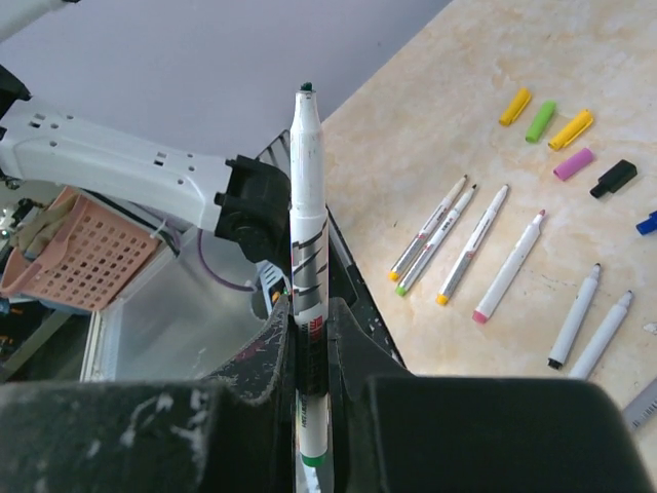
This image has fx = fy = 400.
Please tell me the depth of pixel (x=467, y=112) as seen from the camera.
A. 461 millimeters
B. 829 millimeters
A.
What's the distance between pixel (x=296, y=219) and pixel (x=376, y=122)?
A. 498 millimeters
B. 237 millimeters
A.
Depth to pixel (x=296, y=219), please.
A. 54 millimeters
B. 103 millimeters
B.
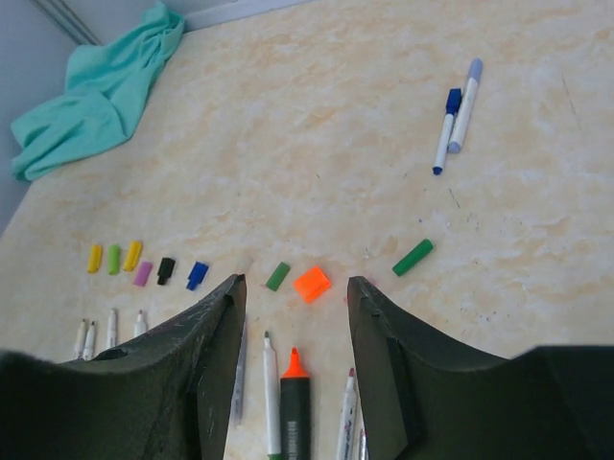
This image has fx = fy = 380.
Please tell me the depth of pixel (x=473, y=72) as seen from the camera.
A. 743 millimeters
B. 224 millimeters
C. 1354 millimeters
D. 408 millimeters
D.
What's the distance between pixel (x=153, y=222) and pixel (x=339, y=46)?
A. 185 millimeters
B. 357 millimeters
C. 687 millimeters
B.
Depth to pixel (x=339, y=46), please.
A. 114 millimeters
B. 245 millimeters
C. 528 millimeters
C.
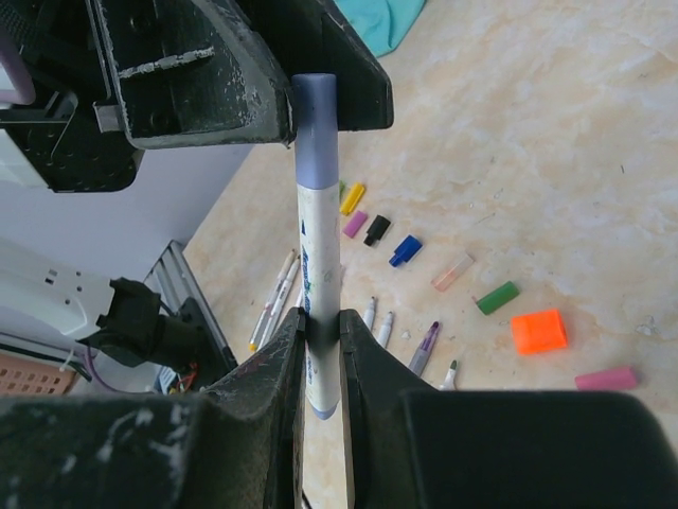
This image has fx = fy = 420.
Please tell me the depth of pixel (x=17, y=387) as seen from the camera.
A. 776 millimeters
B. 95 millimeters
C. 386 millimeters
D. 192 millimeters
A.
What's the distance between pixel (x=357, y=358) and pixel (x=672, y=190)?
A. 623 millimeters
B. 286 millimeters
B.
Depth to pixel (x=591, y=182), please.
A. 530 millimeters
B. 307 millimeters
B.
